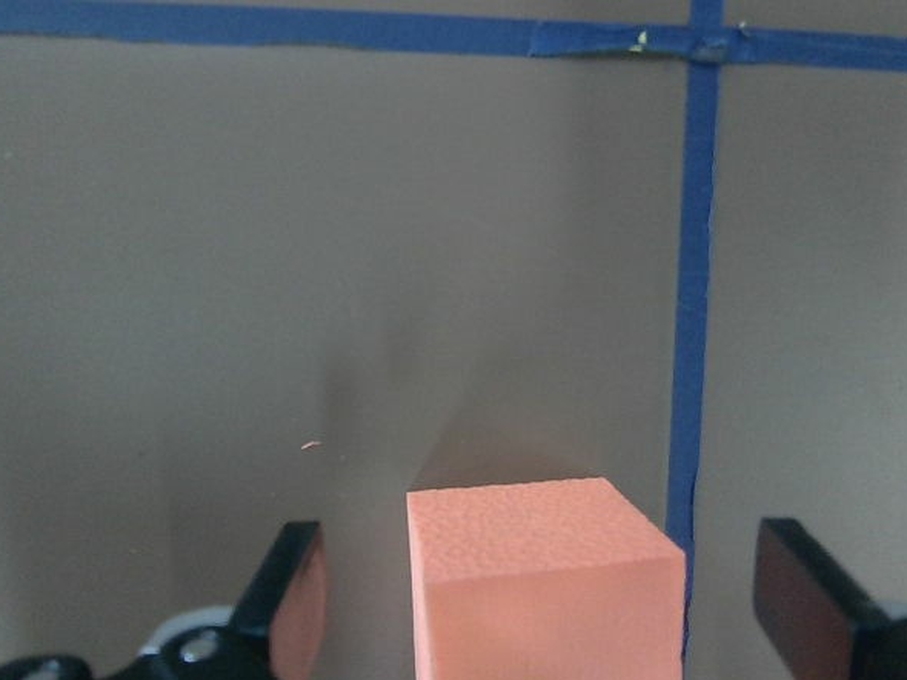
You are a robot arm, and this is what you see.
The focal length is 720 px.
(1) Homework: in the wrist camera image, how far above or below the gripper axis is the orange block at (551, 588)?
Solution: 0.7cm down
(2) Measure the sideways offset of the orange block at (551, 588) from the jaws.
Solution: 0.3cm right
